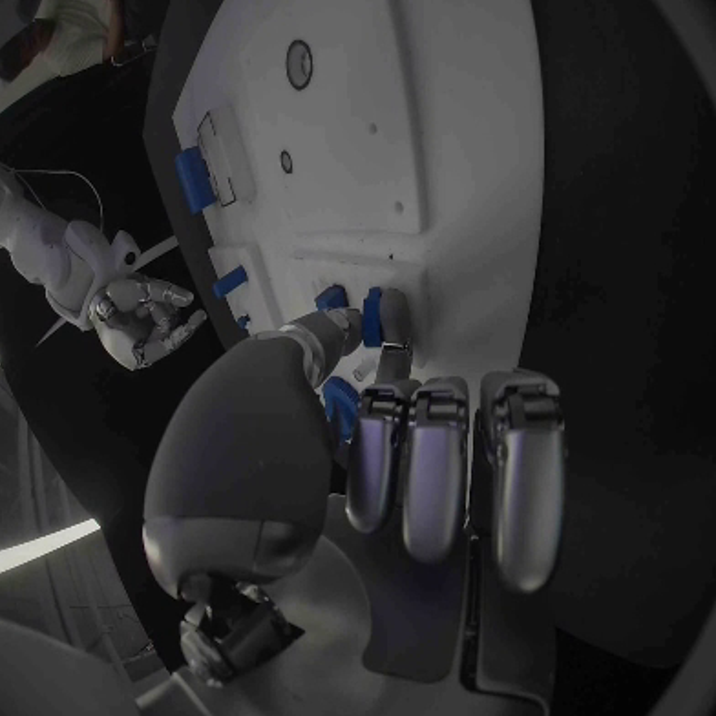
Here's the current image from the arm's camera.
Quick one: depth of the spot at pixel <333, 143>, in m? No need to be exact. Estimated at 0.11 m.
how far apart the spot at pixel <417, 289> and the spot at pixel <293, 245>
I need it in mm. Just about 117 mm.
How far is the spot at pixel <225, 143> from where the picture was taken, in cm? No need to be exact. The spot at pixel <225, 143> sits about 16 cm away.
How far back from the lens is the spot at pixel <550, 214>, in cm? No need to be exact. Maybe 8 cm.
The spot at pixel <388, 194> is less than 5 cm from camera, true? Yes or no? No.
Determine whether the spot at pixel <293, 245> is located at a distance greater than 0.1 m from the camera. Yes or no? Yes.
